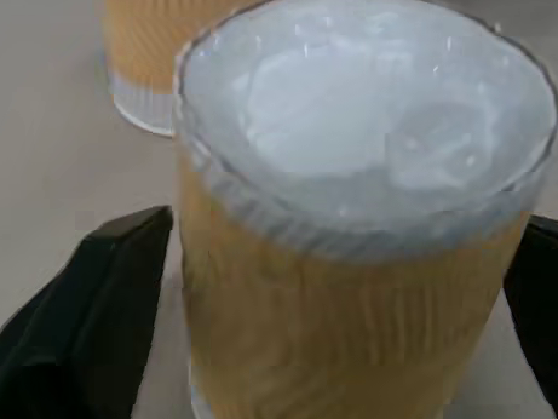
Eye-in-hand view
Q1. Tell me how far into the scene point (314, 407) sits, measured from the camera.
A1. 2.9 inches

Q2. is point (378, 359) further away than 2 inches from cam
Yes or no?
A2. Yes

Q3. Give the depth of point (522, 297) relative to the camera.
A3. 3.4 inches

